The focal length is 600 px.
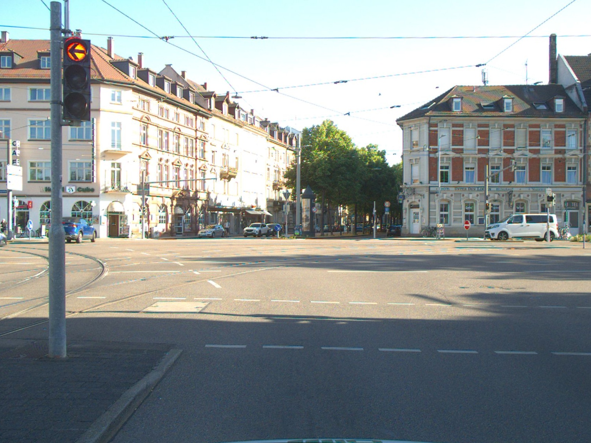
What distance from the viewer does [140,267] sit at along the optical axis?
56.9ft

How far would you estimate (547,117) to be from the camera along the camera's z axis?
57066 mm

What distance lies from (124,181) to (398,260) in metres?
43.2

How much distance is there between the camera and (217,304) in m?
10.0

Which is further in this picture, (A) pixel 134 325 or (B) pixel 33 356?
(A) pixel 134 325

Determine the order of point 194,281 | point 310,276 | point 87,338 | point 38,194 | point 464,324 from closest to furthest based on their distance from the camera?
point 87,338
point 464,324
point 194,281
point 310,276
point 38,194

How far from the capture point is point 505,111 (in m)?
57.9

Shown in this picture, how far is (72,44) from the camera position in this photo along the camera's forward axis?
610 centimetres

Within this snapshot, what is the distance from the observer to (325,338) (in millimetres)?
7507

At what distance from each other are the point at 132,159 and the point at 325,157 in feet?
70.9

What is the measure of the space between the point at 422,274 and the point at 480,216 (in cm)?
4402

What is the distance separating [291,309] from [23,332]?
13.0 feet

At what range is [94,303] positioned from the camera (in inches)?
396

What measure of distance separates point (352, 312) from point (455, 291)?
3831 mm

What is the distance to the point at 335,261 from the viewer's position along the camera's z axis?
19876 millimetres

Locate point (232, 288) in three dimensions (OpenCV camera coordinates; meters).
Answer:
(-1.30, 1.32, 12.29)

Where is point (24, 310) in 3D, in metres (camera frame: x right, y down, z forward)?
(-4.26, 1.34, 9.45)

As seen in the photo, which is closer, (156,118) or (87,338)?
(87,338)

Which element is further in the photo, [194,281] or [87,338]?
[194,281]

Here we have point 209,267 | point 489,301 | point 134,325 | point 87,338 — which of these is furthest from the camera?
point 209,267

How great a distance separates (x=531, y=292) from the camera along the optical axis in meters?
12.6

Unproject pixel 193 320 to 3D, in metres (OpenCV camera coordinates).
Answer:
(-1.44, 1.34, 8.42)

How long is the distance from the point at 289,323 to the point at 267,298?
2514mm
